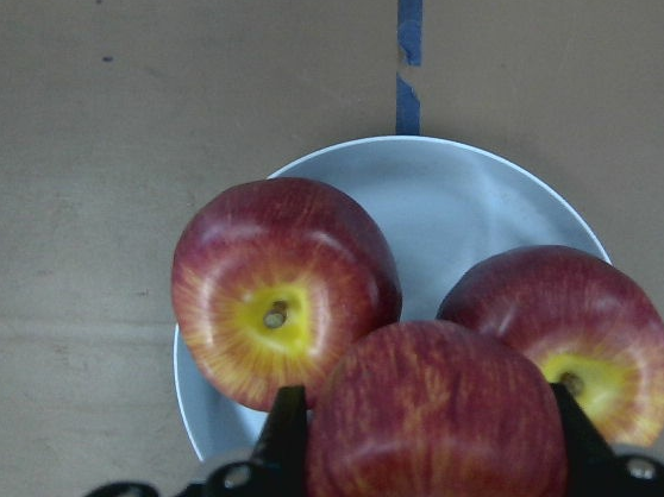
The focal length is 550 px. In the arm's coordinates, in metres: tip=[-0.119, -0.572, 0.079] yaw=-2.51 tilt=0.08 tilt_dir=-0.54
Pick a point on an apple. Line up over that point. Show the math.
Apple: pixel (431, 391)
Where the gripper would land: (415, 342)
Gap right in the image ≈ 0.001 m
Gap up in the image ≈ 0.020 m (as if seen from straight overhead; perspective puts the point's pixel below the landing spot)
Image right, in the arm's axes = (cos(yaw), sin(yaw)) = (cos(-2.51), sin(-2.51)) = (-0.807, -0.590)
Image up, in the arm's axes = (-sin(yaw), cos(yaw)) = (0.590, -0.807)
Move = gap right * image right + gap up * image up = 0.001 * (-0.807, -0.590) + 0.020 * (0.590, -0.807) = (0.011, -0.017) m
Target = tip + move = (-0.119, -0.572) + (0.011, -0.017) = (-0.108, -0.589) m
Length of the move = sqrt(0.011^2 + (-0.017)^2) = 0.02025 m
Lined up before the move (within 0.02 m)? 0.02025 >= 0.02, so no
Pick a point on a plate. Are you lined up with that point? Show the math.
Plate: pixel (461, 206)
Where the gripper would land: (415, 342)
Gap right in the image ≈ 0.020 m
Gap up in the image ≈ 0.059 m
Image right, in the arm's axes = (cos(yaw), sin(yaw)) = (cos(-2.51), sin(-2.51)) = (-0.807, -0.590)
Image up, in the arm's axes = (-sin(yaw), cos(yaw)) = (0.590, -0.807)
Move = gap right * image right + gap up * image up = 0.020 * (-0.807, -0.590) + 0.059 * (0.590, -0.807) = (0.019, -0.059) m
Target = tip + move = (-0.119, -0.572) + (0.019, -0.059) = (-0.100, -0.631) m
Length of the move = sqrt(0.019^2 + (-0.059)^2) = 0.062 m
Lined up (within 0.02 m)? 0.062 >= 0.02, so no
